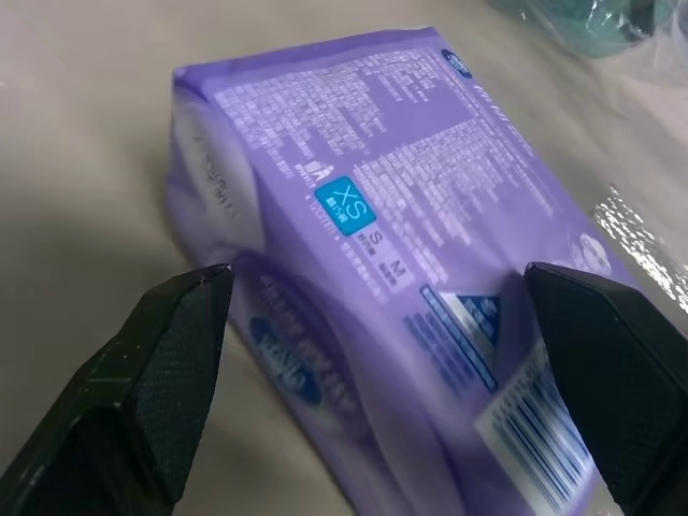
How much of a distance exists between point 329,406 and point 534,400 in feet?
0.15

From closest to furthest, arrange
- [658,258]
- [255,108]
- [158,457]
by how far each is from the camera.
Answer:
[158,457] → [255,108] → [658,258]

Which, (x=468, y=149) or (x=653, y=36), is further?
(x=653, y=36)

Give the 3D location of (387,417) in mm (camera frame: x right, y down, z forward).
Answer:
(9, 32, 87)

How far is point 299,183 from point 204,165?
0.086 feet

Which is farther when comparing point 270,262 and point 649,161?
point 649,161

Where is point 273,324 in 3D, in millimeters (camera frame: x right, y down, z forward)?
(-18, 16, 108)

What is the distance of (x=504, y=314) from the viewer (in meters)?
0.10

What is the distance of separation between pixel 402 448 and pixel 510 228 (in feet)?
0.20

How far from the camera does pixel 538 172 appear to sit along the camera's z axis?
0.13 meters

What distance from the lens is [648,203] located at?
0.919 ft

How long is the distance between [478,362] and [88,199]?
112 millimetres

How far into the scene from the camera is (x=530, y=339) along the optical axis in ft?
0.32

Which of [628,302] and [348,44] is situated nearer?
[628,302]

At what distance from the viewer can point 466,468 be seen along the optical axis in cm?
8.0

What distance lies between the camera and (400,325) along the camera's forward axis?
0.08 meters

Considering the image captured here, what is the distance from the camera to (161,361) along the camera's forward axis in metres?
0.07

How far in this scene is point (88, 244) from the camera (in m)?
0.11

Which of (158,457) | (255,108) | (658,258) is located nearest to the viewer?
(158,457)

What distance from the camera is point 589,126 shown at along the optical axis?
296 millimetres

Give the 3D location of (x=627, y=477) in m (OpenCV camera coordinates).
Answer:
(0.045, 0.035, 0.067)

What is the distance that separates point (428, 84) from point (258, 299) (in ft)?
0.26

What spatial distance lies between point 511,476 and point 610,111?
1.102 feet
